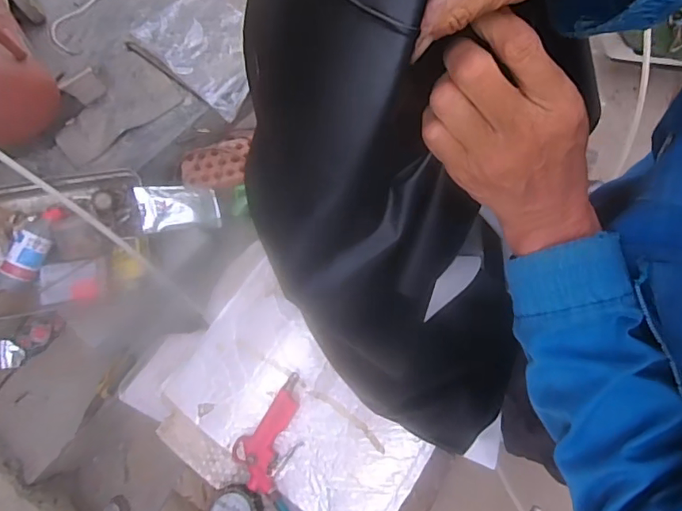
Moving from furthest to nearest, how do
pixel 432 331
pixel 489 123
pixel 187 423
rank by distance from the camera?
pixel 187 423
pixel 432 331
pixel 489 123

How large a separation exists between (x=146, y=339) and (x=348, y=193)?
3.678 feet

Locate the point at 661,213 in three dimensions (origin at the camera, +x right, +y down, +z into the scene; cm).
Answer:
(17.4, -2.3, 25.6)

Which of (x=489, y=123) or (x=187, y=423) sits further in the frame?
(x=187, y=423)

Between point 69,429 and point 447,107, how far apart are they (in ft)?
4.310

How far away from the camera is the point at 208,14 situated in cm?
135.4

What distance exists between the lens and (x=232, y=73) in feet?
4.238

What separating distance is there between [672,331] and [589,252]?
0.064 meters

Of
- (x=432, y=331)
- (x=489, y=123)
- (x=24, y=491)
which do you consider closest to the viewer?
(x=489, y=123)

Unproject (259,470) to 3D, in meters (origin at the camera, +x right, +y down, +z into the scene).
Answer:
(-0.101, 0.283, 0.716)

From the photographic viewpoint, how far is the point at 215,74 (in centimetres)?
130.0

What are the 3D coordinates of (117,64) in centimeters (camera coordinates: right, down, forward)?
(-54.7, -48.3, 136.3)

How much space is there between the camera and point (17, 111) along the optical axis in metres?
1.246

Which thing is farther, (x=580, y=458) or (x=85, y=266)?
(x=85, y=266)

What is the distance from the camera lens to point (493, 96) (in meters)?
0.249

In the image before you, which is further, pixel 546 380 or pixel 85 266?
pixel 85 266

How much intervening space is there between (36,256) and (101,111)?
37.6cm

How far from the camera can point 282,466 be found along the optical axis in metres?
0.717

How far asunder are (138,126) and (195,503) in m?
0.869

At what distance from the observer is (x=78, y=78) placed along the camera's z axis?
128.2 centimetres

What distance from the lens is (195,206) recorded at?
1.226m

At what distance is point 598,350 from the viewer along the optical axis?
0.301m

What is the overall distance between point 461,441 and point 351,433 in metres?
0.158
